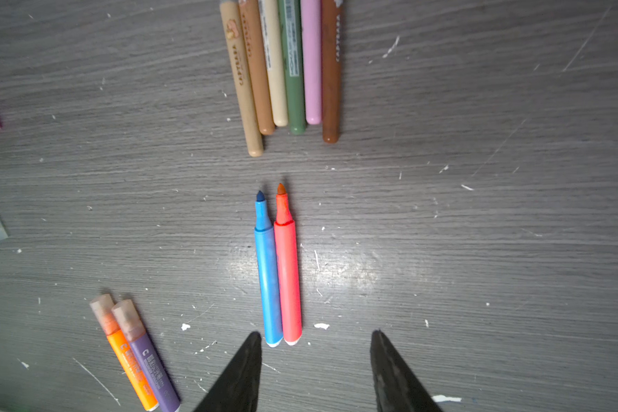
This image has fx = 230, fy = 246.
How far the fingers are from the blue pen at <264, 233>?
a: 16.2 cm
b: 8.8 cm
b: 8.8 cm
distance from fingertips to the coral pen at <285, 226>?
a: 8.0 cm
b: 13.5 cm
a: 8.0 cm
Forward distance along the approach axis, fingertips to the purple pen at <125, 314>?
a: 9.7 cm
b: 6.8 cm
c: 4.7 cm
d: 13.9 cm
a: 9.7 cm
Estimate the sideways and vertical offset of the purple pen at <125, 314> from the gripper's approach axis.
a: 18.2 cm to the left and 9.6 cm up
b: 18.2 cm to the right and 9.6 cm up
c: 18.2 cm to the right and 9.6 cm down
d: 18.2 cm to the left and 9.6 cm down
d: 18.2 cm to the left and 9.6 cm down
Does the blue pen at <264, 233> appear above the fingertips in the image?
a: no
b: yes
b: yes
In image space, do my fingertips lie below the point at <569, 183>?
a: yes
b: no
a: yes
